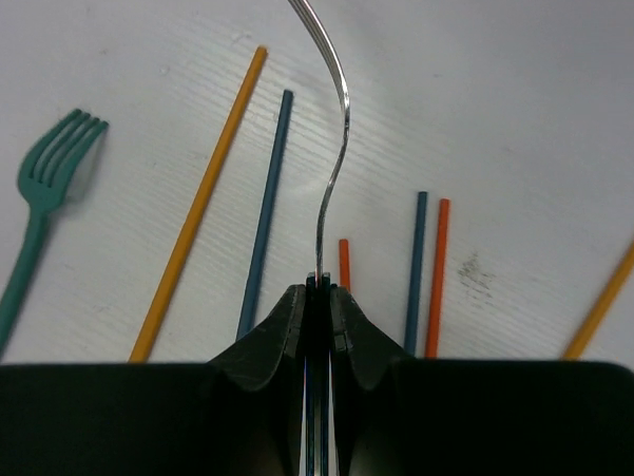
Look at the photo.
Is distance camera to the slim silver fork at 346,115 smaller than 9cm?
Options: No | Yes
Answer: No
